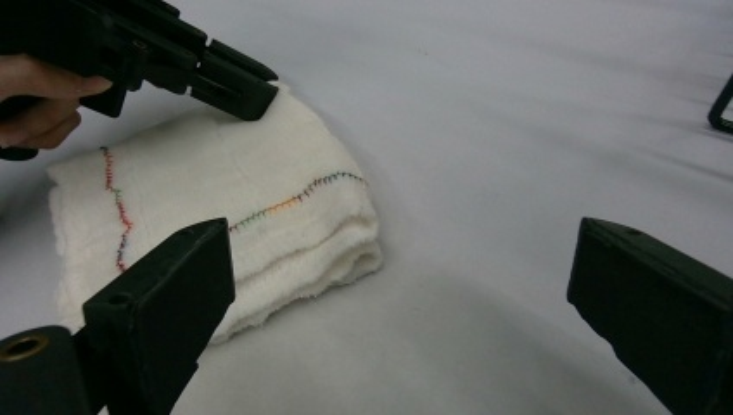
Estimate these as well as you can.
Input: Tell me the distance from the camera to pixel (628, 199).
Output: ~14.4 centimeters
Input: Looking at this photo, what's the depth of pixel (152, 312)?
Output: ~6.3 centimeters
Input: Can you measure pixel (152, 312) to the rack near (723, 108)?
Output: ~20.4 centimeters
Input: Give me the depth of the rack near (723, 108).
Output: ~14.8 centimeters
Input: Kindly provide the distance between pixel (242, 306) and pixel (628, 199).
Output: ~15.5 centimeters
Input: How far from pixel (127, 40) is pixel (166, 76)?
Output: ~2.1 centimeters
Input: Is pixel (166, 76) more distant from the camera than 30 centimeters? True or false?
Output: False
